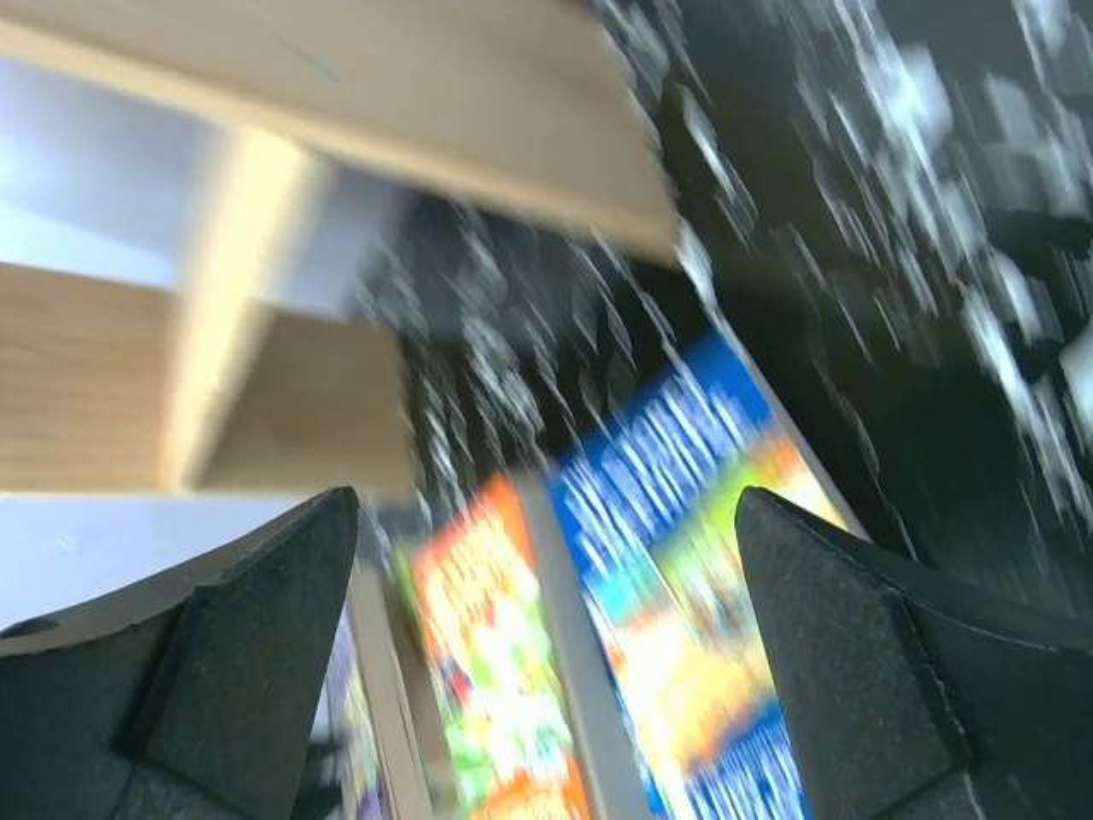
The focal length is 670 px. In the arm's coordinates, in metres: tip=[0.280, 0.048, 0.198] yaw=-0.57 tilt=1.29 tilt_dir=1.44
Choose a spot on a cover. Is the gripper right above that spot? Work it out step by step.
Cover: at (646, 496)
Spot straight below the gripper: (955, 515)
Gap right in the image ≈ -0.117 m
Gap up in the image ≈ 0.013 m
Image right, in the arm's axes = (cos(yaw), sin(yaw)) = (cos(-0.57), sin(-0.57)) = (0.842, -0.540)
Image up, in the arm's axes = (-sin(yaw), cos(yaw)) = (0.540, 0.842)
Move = gap right · image right + gap up · image up = -0.117 · (0.842, -0.540) + 0.013 · (0.540, 0.842) = (-0.091, 0.074) m
Target = tip + move = (0.280, 0.048) + (-0.091, 0.074) = (0.189, 0.122) m
Length of the move = √((-0.091)² + 0.074²) = 0.117 m
Lined up (within 0.02 m)? 0.117 ≥ 0.02, so no
